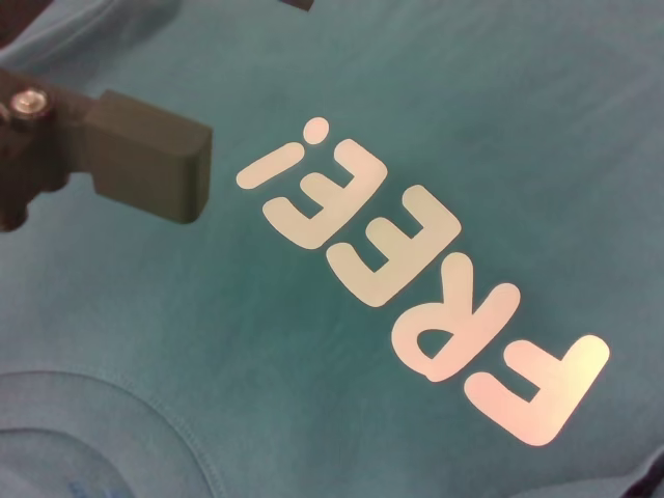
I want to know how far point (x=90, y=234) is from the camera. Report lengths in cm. 29.4
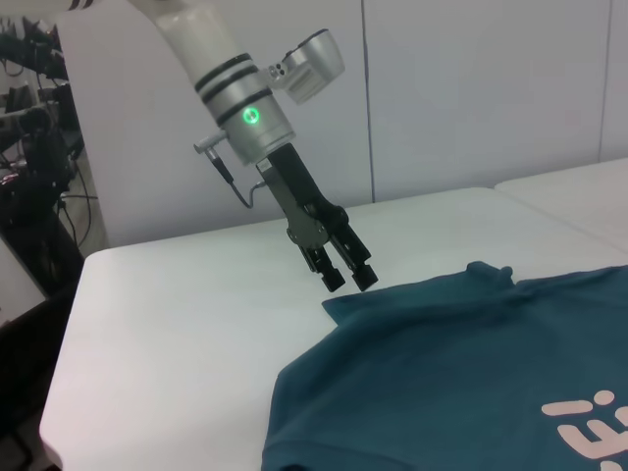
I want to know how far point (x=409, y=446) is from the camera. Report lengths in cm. 40.3
